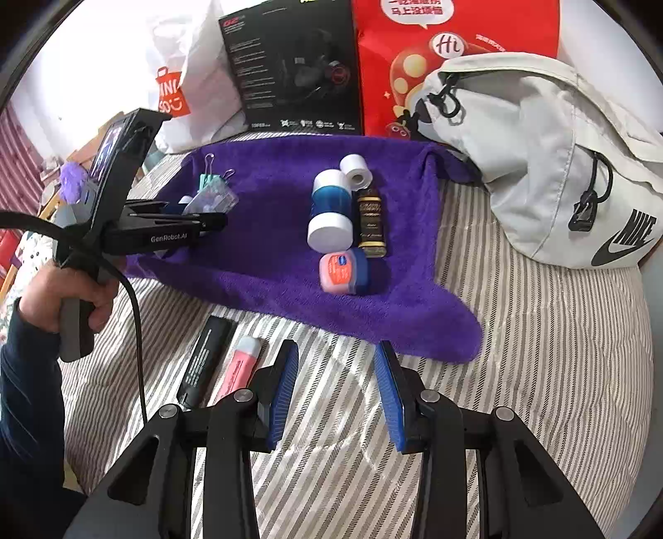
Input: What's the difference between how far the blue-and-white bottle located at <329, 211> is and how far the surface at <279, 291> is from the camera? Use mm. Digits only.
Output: 31
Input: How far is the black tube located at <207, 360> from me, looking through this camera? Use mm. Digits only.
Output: 171
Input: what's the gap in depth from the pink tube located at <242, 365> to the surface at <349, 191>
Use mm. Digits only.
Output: 48
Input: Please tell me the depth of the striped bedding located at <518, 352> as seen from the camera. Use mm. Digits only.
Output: 154
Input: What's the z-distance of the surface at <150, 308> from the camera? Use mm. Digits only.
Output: 214
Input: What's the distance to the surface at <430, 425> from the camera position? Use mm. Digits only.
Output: 67
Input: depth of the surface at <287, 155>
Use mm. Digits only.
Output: 290
